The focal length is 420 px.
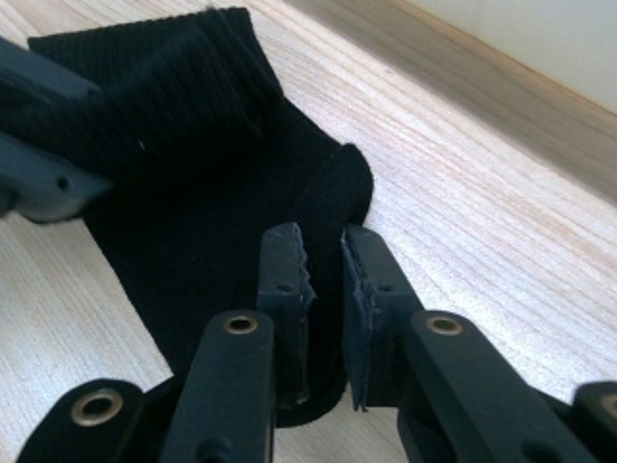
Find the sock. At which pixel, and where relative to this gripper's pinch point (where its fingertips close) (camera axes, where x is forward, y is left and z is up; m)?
[193, 193], offset (0.017, 0.038, 0.018)

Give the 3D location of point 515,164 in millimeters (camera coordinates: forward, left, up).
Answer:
(133, -64, 21)

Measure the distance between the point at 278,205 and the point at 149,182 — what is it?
36 millimetres

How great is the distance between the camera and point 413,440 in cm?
6.2

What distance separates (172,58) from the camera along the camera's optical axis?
3.95 inches

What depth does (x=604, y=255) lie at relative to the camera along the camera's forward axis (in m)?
0.121

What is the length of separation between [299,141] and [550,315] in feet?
0.287

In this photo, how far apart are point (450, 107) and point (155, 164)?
97mm

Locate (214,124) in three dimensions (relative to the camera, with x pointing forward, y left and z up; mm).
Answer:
(109, 25, 28)

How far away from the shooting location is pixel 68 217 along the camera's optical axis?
3.83 inches

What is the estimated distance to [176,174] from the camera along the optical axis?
0.375 ft

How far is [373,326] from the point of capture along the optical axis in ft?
0.214

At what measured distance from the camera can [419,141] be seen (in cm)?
14.0

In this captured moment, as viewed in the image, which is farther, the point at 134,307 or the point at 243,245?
the point at 134,307

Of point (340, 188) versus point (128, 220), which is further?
point (128, 220)

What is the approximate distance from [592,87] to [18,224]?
0.665 feet

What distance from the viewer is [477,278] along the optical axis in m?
0.125

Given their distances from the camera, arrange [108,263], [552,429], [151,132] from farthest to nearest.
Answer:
[108,263] > [151,132] > [552,429]
